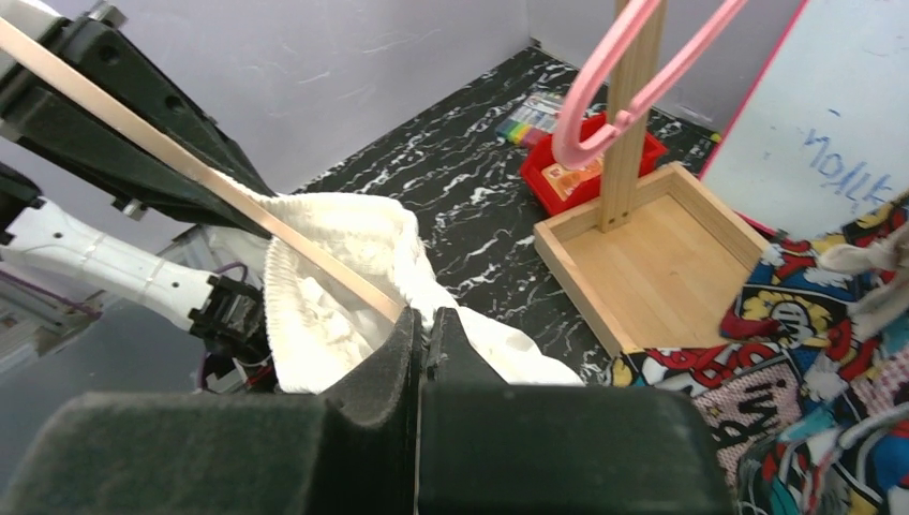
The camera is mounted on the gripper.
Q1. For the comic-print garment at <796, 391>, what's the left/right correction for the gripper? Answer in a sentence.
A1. With respect to the gripper tips, the lateral displacement of the comic-print garment at <796, 391> is 0.321 meters right.

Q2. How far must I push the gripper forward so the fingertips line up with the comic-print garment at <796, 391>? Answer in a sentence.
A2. Depth-wise, along the approach, the comic-print garment at <796, 391> lies in front of the fingers by 0.093 meters.

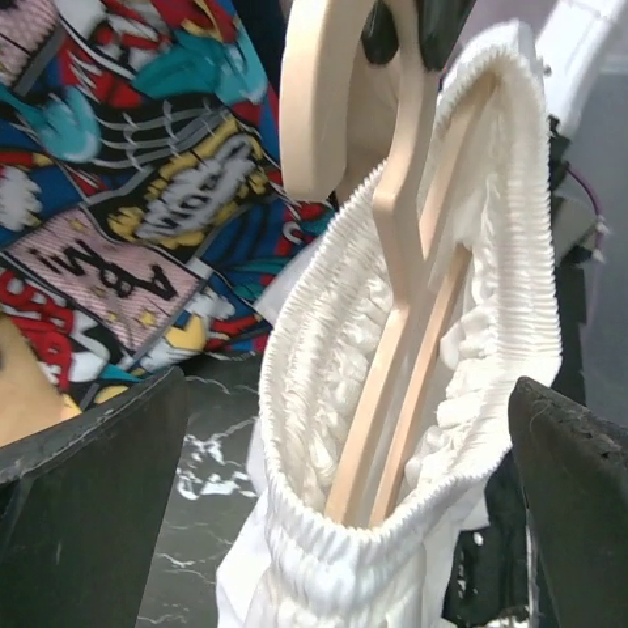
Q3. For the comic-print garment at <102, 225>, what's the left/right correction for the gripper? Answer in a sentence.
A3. With respect to the gripper tips, the lateral displacement of the comic-print garment at <102, 225> is 0.207 meters left.

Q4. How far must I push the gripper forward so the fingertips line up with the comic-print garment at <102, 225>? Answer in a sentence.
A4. Depth-wise, along the approach, the comic-print garment at <102, 225> lies in front of the fingers by 0.280 meters.

